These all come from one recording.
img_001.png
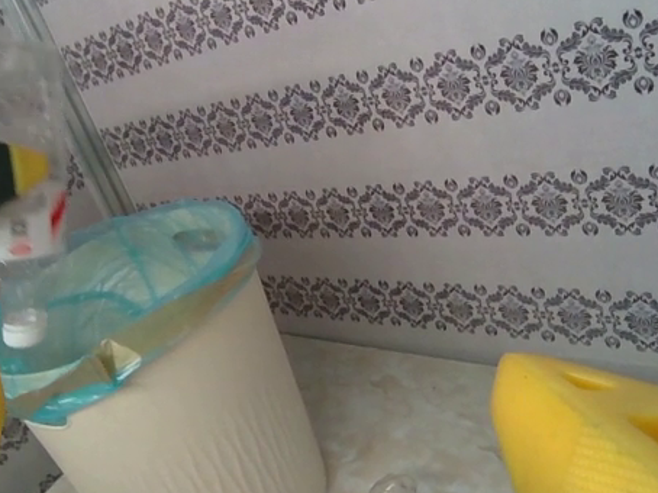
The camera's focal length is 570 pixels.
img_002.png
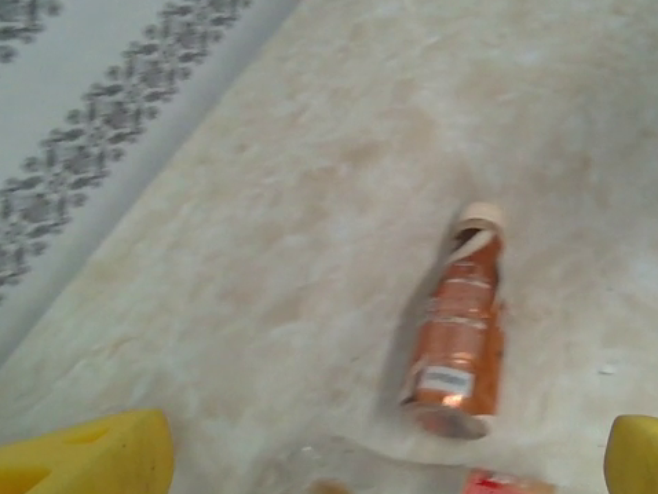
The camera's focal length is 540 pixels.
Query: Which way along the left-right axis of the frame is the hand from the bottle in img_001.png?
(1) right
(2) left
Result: (1)
